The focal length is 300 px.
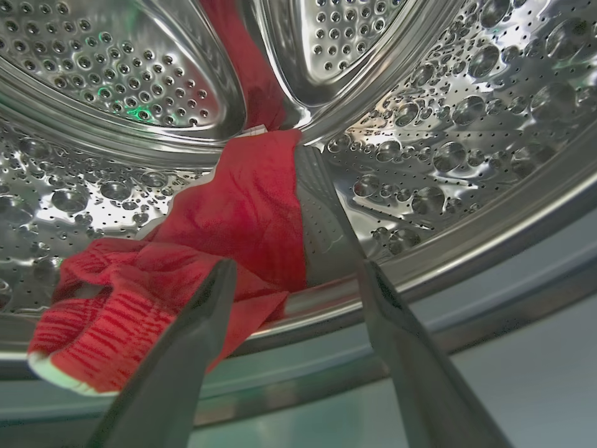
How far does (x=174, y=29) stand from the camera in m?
0.27

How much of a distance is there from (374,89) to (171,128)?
0.21 metres

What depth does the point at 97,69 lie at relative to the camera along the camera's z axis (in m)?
0.28

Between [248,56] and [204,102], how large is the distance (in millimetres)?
63

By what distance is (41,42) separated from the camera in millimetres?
252

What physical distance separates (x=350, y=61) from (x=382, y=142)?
86mm

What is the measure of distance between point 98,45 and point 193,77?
0.08 m

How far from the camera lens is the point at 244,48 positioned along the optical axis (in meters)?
0.28

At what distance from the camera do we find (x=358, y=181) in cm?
27.1

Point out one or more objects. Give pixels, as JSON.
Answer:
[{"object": "steel drum", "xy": [463, 93]}, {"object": "red garment", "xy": [239, 205]}]

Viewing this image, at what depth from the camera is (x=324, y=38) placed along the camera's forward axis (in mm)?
281

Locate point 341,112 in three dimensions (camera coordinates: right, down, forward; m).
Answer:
(0.044, -0.111, 0.311)

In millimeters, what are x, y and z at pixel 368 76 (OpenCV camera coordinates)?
(67, -140, 294)

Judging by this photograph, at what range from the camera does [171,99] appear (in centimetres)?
30.7

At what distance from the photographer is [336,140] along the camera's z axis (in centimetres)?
30.8
